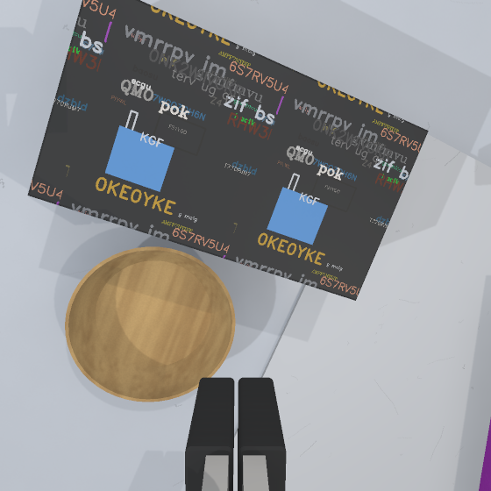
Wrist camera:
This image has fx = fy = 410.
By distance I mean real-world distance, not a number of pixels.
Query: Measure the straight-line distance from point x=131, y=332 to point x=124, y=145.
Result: 10 centimeters.
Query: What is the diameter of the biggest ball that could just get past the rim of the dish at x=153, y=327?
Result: 7 centimeters.
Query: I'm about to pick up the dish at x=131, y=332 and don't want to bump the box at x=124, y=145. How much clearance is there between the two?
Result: 1 centimeter.
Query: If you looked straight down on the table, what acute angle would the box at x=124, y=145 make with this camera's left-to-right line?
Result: 21°.
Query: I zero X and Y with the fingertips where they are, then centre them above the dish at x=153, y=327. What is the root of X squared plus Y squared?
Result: 3 centimeters.
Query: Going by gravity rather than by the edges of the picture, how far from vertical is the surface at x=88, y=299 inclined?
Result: 35°.
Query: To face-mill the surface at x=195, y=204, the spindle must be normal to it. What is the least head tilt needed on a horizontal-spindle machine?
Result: 90°.
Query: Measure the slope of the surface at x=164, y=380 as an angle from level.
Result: 57°.
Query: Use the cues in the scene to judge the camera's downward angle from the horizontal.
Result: 74°.
